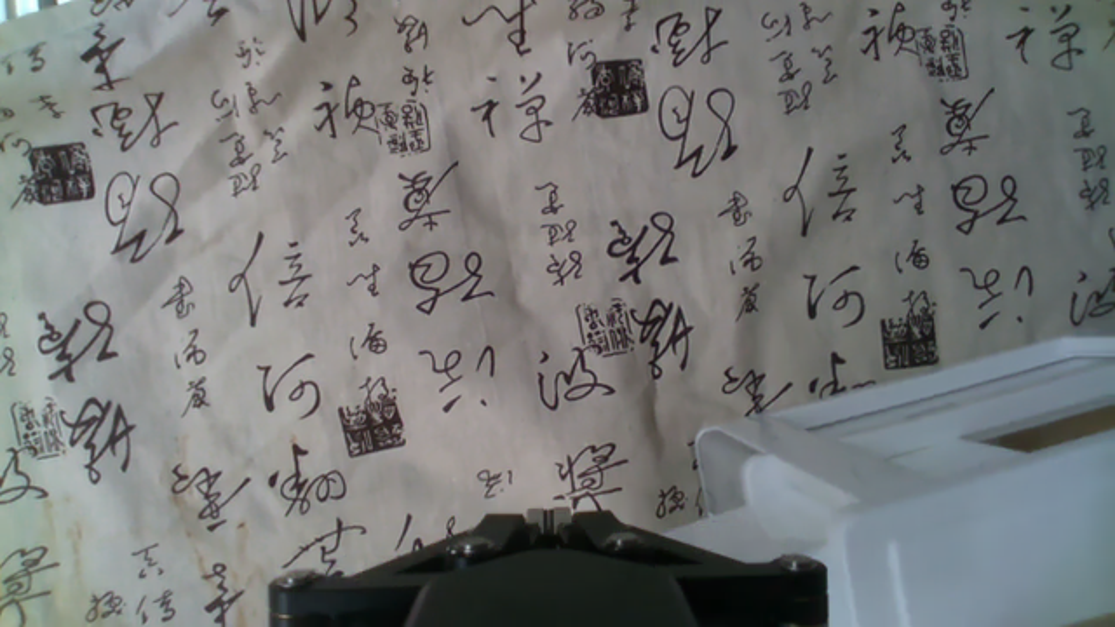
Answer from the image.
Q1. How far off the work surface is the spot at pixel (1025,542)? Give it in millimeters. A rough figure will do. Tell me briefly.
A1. Its height is 198 millimeters.

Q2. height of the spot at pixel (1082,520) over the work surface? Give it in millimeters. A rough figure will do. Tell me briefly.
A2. It's 198 millimeters up.

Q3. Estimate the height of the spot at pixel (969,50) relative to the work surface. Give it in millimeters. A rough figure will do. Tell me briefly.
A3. It's 0 millimeters up.

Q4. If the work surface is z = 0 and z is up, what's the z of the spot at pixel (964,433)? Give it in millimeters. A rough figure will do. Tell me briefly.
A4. It's 116 millimeters up.

